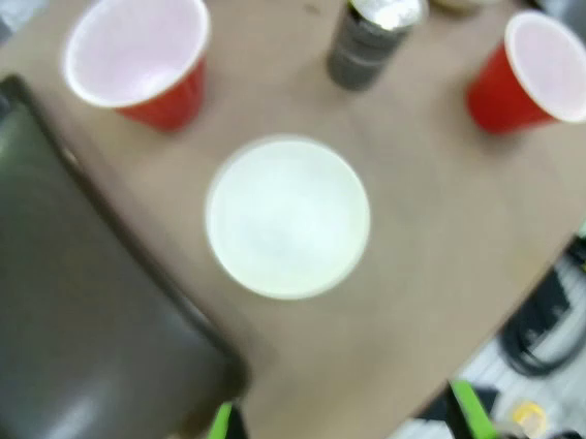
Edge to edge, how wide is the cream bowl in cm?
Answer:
10.7 cm
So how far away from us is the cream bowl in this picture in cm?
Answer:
24.3 cm
